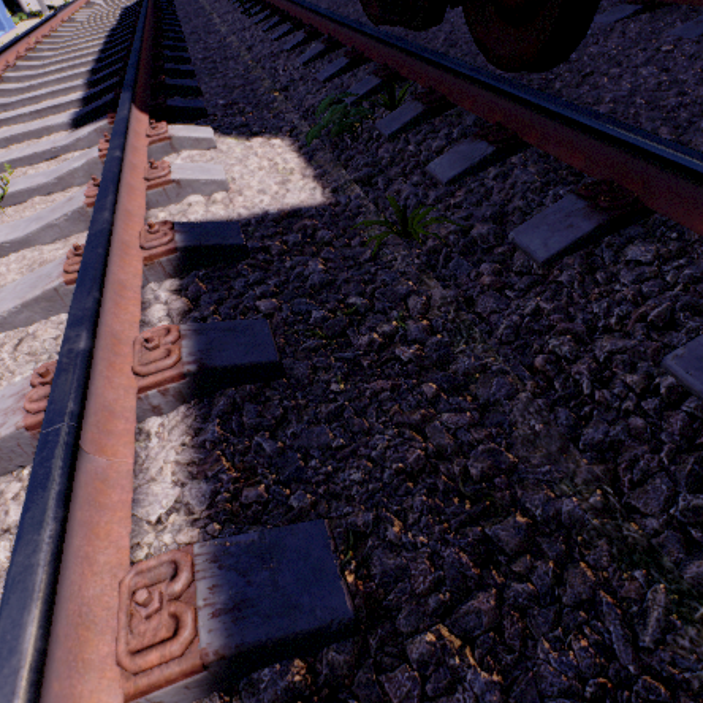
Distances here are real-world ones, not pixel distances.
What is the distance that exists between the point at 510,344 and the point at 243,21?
7998mm

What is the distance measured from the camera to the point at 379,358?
5.36 ft

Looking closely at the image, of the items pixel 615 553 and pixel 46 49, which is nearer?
pixel 615 553

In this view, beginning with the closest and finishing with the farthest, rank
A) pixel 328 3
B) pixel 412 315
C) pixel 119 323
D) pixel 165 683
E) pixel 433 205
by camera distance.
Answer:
pixel 165 683 → pixel 119 323 → pixel 412 315 → pixel 433 205 → pixel 328 3

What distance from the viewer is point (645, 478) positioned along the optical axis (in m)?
1.20

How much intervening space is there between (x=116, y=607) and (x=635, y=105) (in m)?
2.93

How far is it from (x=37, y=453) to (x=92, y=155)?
8.74 ft

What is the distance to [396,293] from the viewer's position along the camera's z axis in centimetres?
189

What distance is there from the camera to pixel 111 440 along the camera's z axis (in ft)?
4.07

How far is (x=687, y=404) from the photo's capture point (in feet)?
4.20

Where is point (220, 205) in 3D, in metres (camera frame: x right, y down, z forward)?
(-0.68, -0.76, 2.59)

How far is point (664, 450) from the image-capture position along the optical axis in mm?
1224

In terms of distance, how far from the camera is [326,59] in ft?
14.8

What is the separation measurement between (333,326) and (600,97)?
206cm

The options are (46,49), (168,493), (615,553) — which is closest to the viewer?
(615,553)

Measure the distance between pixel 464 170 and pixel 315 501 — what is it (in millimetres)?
1729

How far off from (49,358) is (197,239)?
702mm

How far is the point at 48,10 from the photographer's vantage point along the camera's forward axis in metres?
16.6

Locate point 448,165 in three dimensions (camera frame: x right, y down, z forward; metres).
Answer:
(0.47, -0.90, 2.39)

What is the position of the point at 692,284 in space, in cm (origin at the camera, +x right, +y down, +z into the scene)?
(103, -21, 152)

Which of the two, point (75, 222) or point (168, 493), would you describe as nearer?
point (168, 493)

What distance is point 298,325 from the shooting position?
178 cm

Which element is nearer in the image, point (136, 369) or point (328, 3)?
point (136, 369)
